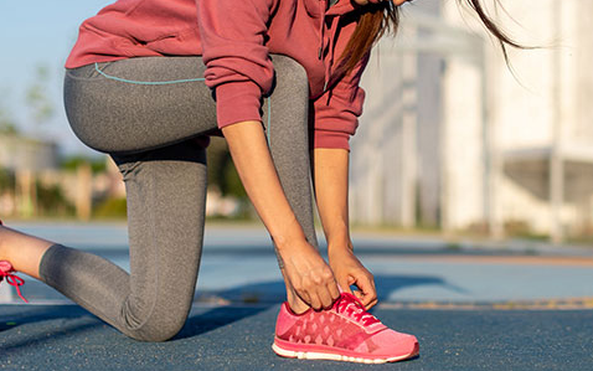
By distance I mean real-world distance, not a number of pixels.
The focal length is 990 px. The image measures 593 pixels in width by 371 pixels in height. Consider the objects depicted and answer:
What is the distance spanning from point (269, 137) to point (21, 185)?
27.3 m

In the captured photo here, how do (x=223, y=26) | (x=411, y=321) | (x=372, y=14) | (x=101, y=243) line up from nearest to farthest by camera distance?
(x=223, y=26) < (x=372, y=14) < (x=411, y=321) < (x=101, y=243)

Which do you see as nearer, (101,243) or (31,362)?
(31,362)

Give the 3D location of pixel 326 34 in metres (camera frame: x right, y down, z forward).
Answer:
(0.08, -0.38, 2.49)

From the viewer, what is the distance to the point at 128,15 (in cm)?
256

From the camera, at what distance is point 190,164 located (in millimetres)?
2734

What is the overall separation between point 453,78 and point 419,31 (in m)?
2.42

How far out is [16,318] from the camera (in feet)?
10.9

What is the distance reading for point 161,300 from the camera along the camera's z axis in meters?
2.61

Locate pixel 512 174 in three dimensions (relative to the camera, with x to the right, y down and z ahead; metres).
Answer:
(6.21, -0.31, 27.94)

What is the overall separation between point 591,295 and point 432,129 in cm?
2329

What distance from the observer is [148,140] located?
8.22 feet

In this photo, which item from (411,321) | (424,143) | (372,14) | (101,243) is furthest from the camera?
(424,143)

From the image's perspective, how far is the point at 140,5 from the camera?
2523 millimetres

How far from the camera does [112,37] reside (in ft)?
8.44

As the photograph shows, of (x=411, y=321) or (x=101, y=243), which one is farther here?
(x=101, y=243)

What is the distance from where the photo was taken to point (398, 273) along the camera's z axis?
6415 mm

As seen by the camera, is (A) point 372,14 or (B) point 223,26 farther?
(A) point 372,14

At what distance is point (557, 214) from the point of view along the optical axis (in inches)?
713

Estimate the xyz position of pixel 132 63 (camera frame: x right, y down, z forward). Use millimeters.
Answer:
(-407, -303, 2477)

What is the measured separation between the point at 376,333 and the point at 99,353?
69 centimetres

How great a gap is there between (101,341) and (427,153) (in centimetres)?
2516

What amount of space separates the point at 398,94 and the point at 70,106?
26.4 meters
